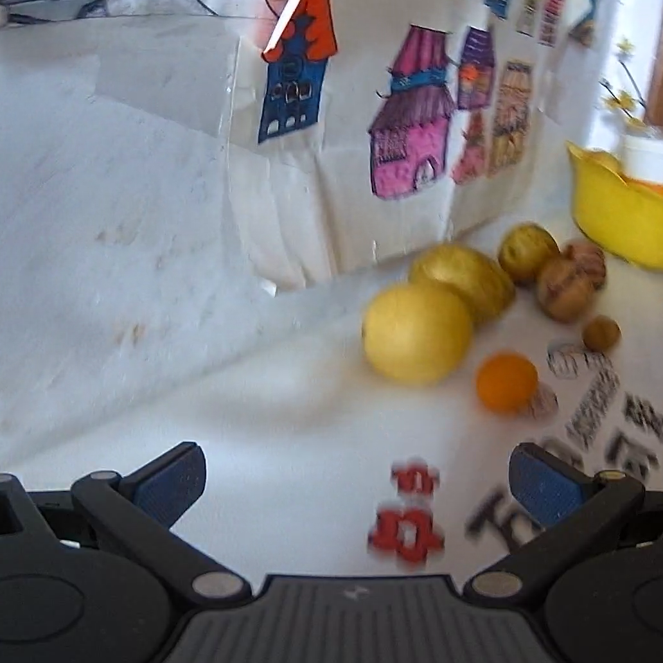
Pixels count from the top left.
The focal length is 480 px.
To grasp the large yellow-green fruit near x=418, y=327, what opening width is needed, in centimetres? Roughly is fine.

~6 cm.

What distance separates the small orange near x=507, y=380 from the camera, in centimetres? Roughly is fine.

~24 cm.

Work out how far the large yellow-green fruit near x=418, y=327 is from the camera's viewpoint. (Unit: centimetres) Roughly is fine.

~24 cm.

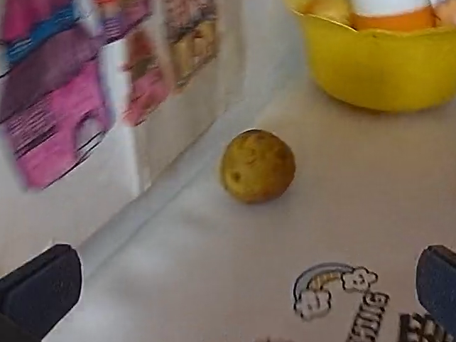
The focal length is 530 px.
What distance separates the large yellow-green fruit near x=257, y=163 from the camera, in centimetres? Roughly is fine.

~36 cm.

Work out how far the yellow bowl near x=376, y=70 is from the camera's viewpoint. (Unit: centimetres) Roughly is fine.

~47 cm.

